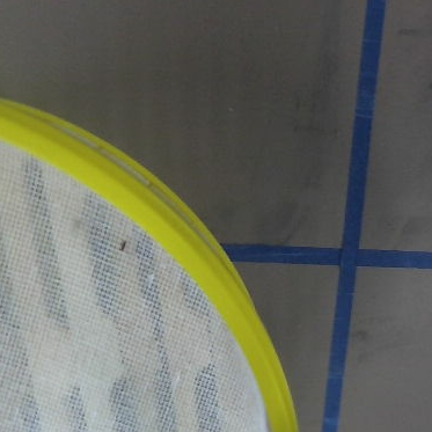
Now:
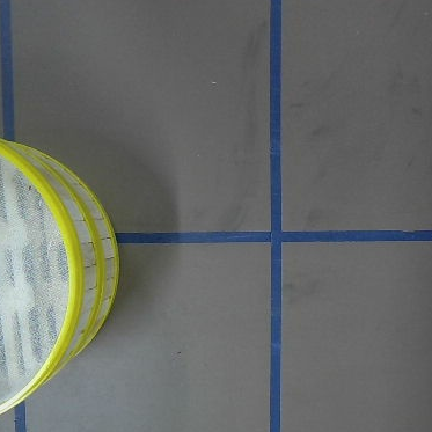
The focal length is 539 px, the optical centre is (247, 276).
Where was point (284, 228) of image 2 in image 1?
[363, 244]
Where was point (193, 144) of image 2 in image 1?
[225, 90]
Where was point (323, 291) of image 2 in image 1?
[412, 343]
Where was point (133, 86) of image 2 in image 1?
out of view
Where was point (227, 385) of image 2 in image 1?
out of view
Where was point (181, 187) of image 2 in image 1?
[198, 165]
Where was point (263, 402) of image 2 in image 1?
out of view
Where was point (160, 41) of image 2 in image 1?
out of view
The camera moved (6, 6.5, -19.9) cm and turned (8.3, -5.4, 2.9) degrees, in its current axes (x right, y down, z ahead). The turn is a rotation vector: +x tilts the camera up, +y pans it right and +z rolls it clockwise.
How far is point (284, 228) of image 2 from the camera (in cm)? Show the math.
Match in image 1: (363, 244)
Lens distortion: small
Without the rotation = (363, 244) rotated by (-8.3, 5.4, -2.9) degrees = (418, 315)
Shift in x = 418 - 284 = 134 px
Pixels from centre = 418 - 247 = 171 px
Depth = (focal length * move right - pixels from centre * move ahead) / shift = (539 * 6 - 171 * (-19.9)) / 134 = (3234 - (-3402.9)) / 134 = 6636.9 / 134 = 49.5 cm
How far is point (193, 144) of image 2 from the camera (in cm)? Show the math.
Match in image 1: (225, 90)
Lens distortion: small
Without the rotation = (225, 90) rotated by (-8.3, 5.4, -2.9) degrees = (269, 174)
Shift in x = 269 - 193 = 76 px
Pixels from centre = 269 - 247 = 22 px
Depth = (focal length * move right - pixels from centre * move ahead) / shift = (539 * 6 - 22 * (-19.9)) / 76 = (3234 - (-437.8)) / 76 = 3671.8 / 76 = 48.3 cm
